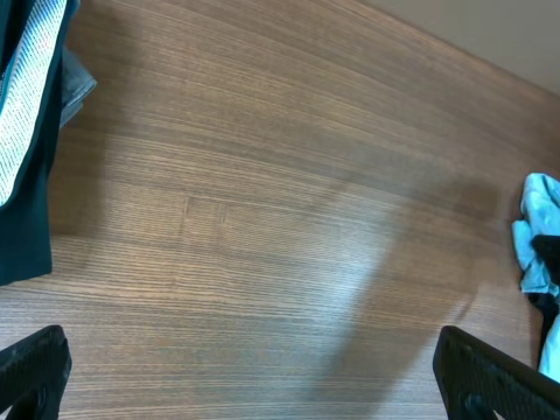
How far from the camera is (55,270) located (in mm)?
289

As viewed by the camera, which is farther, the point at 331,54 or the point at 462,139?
the point at 462,139

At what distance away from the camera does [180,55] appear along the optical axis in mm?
357

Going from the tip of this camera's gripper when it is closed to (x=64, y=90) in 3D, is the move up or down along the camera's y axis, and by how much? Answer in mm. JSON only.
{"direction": "up", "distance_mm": 114}

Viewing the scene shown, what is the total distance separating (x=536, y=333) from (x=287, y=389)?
392mm

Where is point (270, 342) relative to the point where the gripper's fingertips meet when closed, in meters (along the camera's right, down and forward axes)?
(-0.003, 0.094, 0.270)

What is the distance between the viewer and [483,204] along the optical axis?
528 millimetres

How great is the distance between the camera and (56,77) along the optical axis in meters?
0.23

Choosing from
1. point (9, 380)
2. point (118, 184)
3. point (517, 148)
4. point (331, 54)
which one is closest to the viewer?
point (9, 380)

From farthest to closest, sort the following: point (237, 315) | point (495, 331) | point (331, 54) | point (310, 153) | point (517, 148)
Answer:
point (517, 148)
point (495, 331)
point (331, 54)
point (310, 153)
point (237, 315)

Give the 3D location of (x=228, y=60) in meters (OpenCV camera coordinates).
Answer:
(-0.053, -0.151, 0.380)

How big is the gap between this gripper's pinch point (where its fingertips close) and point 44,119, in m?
0.20

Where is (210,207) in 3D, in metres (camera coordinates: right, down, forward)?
(-0.066, -0.003, 0.354)

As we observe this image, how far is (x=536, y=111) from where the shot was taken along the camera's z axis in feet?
2.00

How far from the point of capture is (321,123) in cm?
42.3

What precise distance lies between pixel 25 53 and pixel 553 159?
2.306 feet

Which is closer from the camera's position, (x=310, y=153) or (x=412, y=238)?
(x=310, y=153)

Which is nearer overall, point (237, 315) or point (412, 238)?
point (237, 315)

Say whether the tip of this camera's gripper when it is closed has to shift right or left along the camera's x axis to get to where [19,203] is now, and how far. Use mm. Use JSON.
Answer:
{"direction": "left", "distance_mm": 142}

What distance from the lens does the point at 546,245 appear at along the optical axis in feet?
1.61

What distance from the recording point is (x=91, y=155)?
31.1 centimetres

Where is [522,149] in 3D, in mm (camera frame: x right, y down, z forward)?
(357, -89, 581)

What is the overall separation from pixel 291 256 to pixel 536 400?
32.2 centimetres

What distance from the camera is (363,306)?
1.374ft

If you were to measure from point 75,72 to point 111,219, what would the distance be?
12.1 cm

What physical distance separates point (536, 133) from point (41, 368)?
2.304ft

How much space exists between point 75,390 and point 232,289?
151 mm
